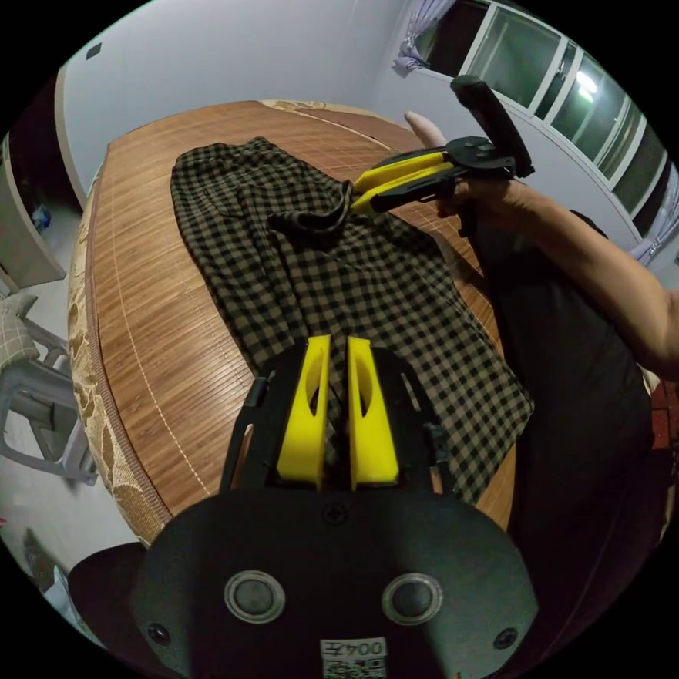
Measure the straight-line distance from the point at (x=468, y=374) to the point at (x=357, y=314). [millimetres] around 145 millimetres
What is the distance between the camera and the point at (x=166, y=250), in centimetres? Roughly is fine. around 21 centimetres
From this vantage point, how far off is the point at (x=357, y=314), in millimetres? around 218 millimetres
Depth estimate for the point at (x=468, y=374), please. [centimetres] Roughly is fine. around 22 centimetres
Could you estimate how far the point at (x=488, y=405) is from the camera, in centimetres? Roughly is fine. around 21 centimetres
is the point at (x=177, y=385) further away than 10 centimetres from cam yes
